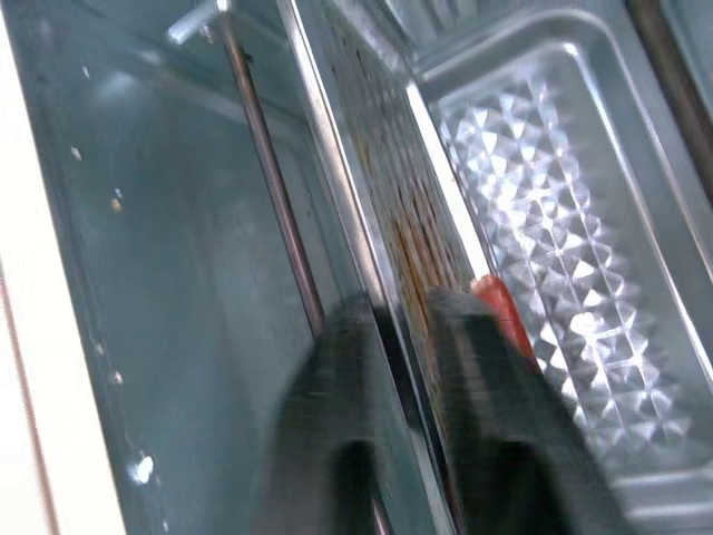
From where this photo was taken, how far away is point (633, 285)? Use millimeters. Looks like 248 mm.
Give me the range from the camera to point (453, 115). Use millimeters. Looks like 288 mm.
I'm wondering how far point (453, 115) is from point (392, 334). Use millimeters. 236 mm or so.
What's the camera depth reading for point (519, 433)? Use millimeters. Point (519, 433) sits about 61 mm away.
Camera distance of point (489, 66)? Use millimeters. 279 mm.
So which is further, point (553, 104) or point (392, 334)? That's point (553, 104).
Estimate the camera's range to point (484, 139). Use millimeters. Depth: 284 mm.
